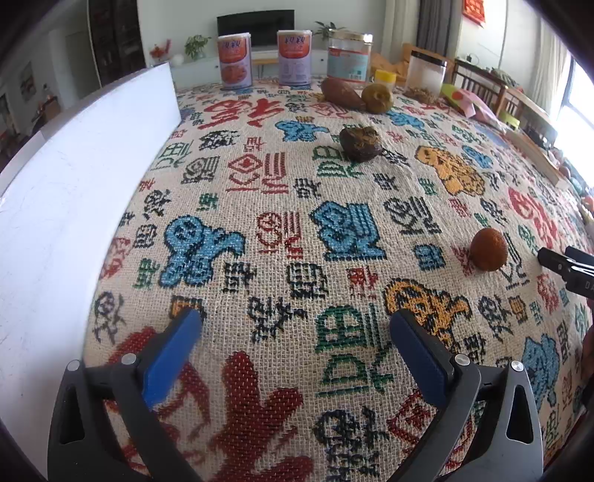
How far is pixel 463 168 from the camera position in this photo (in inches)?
8.29

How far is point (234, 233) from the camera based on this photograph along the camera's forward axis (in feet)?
0.48

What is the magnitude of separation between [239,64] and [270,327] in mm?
449

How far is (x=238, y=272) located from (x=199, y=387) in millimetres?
69

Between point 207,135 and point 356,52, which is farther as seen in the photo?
point 356,52

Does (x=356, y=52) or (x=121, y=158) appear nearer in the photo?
(x=121, y=158)

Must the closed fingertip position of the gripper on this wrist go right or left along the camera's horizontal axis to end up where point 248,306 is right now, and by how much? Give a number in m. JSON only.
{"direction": "left", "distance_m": 0.024}

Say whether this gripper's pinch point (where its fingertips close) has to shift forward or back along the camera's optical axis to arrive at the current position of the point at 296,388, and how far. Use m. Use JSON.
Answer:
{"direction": "back", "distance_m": 0.038}

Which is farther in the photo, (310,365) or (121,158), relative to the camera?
(121,158)

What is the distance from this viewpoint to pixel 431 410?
79mm

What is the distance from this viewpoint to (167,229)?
0.491ft

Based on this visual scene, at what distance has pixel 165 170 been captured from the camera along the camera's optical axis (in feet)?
0.64

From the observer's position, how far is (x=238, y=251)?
13.9cm

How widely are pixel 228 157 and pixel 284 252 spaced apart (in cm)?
12.4

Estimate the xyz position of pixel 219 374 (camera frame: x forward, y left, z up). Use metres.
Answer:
(0.095, 0.036, -0.063)

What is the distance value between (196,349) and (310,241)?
92mm

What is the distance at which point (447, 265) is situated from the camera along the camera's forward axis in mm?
130

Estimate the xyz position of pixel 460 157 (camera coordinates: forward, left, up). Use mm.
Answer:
(229, -222, 117)

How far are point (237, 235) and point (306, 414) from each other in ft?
0.37

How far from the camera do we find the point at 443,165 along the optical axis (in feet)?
0.68

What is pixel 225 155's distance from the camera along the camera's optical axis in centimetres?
20.6

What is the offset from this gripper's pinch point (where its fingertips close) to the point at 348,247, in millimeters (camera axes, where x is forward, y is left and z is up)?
(10, -34, 33)

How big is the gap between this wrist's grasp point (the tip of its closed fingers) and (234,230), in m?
0.06

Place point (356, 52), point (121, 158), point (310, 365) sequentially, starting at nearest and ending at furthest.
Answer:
1. point (310, 365)
2. point (121, 158)
3. point (356, 52)

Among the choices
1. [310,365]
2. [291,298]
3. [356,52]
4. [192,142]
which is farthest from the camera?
[356,52]

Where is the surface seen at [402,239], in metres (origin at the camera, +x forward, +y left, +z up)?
(0.145, -0.074, 0.004)

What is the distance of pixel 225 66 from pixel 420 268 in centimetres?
46.0
